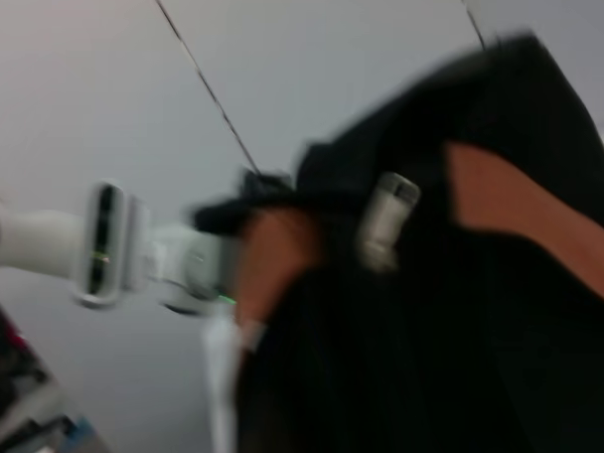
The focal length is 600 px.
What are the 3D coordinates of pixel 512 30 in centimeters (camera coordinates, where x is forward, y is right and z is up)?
(85.2, 29.7, 27.7)

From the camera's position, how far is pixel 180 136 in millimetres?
853

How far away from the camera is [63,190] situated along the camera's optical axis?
32.65 inches

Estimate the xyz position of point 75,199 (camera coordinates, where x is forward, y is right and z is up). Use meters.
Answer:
(0.834, -0.309, 0.037)

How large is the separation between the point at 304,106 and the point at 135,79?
23.8 centimetres

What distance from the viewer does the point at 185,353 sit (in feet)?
2.963

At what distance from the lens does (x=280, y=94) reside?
2.873 ft

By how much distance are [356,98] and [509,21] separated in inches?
9.34

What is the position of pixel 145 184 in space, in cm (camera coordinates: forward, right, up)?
(85.2, -22.0, 5.9)

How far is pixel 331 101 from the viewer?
2.932 feet

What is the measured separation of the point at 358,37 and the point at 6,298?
61.7 cm

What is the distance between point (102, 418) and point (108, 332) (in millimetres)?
131

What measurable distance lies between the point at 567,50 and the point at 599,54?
0.171ft

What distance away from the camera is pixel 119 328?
877mm

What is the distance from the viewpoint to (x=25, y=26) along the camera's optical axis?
0.790 metres

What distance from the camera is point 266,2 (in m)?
0.853

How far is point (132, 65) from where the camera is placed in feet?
2.708

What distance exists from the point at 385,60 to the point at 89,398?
2.167 ft
